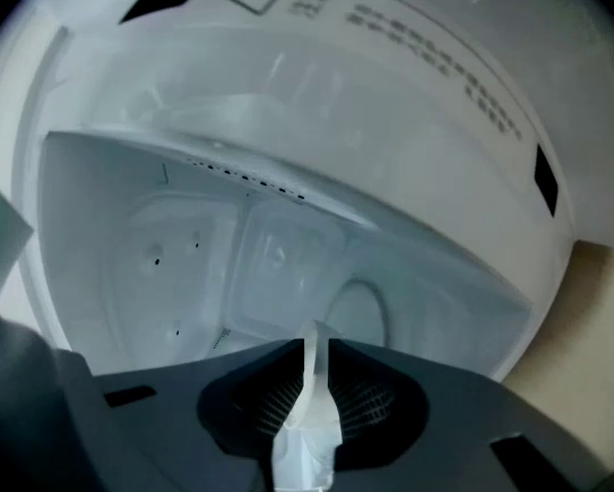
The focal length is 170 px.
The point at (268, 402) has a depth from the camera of 6.5 cm.
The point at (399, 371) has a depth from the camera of 5.5 cm.
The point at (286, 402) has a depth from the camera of 7.7 cm.
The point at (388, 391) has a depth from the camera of 5.1 cm.
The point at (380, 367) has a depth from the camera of 6.1 cm.
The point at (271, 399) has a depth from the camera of 6.7 cm.
